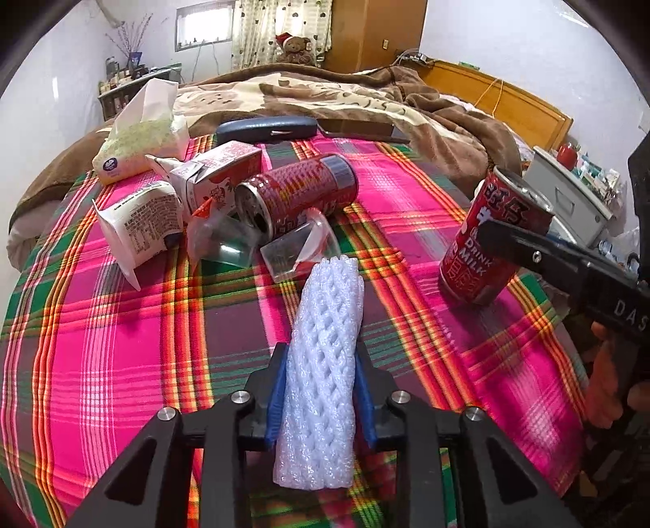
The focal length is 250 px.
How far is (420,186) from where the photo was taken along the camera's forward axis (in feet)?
0.87

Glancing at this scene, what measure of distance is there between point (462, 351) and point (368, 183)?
193 millimetres

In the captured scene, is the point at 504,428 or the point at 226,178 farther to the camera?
the point at 226,178

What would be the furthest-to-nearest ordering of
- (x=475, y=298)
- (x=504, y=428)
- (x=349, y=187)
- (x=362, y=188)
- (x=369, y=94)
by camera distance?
(x=369, y=94), (x=362, y=188), (x=349, y=187), (x=475, y=298), (x=504, y=428)

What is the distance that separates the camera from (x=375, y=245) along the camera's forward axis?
190 millimetres

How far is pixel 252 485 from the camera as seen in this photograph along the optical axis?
0.09 meters

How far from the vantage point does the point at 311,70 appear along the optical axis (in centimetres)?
107.0

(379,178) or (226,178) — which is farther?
(379,178)

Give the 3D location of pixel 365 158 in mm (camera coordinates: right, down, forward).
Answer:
(57, -165, 294)

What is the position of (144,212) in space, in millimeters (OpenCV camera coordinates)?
(-118, -48, 130)

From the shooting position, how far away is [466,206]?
0.836ft

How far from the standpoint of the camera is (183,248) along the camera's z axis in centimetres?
17.1

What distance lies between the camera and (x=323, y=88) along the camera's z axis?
0.89 meters

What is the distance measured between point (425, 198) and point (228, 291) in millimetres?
223

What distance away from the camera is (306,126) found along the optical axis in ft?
1.00

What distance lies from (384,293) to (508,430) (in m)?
0.13

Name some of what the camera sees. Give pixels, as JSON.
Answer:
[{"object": "foam fruit net", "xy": [323, 377]}]

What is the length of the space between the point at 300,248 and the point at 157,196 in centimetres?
10.7
